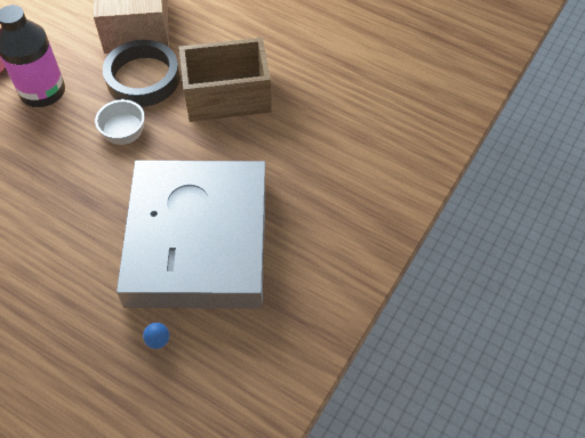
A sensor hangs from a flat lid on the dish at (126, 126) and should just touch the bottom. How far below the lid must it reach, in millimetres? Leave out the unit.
19

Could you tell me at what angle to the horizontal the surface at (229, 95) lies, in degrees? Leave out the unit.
90

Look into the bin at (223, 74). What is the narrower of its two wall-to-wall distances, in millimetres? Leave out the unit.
59

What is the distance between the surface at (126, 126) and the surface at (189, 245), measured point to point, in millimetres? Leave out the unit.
222

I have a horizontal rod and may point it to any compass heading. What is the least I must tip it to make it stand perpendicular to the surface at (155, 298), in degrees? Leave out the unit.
1

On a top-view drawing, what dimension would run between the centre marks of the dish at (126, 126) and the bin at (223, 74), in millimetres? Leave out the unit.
141

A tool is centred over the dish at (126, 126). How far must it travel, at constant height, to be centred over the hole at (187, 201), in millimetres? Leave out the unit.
165

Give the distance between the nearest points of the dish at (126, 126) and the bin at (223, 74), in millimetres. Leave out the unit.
54

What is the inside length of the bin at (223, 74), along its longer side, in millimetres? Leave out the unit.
93

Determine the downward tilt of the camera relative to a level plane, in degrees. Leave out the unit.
58

